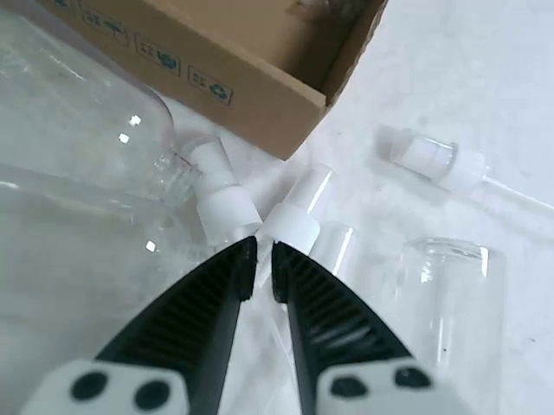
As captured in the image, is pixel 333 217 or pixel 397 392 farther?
pixel 333 217

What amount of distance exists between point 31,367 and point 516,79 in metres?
0.272

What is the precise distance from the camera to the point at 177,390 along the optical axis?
0.238 feet

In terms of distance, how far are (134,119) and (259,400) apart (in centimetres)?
12.3

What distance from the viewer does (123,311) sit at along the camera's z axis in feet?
0.474

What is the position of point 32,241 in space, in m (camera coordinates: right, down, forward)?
(-0.093, 0.012, 0.144)

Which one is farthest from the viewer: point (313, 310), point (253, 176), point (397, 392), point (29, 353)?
point (253, 176)

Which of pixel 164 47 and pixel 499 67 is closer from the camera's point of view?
pixel 164 47

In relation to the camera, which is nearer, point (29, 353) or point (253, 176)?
point (29, 353)

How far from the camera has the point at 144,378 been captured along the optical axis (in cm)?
7.4

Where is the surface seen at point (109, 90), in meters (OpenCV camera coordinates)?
(-0.075, -0.050, 0.166)

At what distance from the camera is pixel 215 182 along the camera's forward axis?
0.491 ft

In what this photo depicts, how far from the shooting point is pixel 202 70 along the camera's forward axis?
5.43 inches

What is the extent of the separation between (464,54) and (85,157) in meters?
0.205

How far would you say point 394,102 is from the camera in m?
0.203

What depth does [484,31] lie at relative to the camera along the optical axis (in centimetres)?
23.2

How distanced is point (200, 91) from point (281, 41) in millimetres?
65

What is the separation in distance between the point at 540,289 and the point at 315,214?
4.82 inches

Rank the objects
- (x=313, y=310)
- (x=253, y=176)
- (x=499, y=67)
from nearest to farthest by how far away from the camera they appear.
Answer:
(x=313, y=310) → (x=253, y=176) → (x=499, y=67)

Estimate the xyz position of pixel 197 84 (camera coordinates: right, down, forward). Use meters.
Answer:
(-0.033, -0.047, 0.148)

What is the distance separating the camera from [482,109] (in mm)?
215

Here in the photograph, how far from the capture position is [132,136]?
0.163m

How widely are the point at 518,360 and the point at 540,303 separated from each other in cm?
3.1
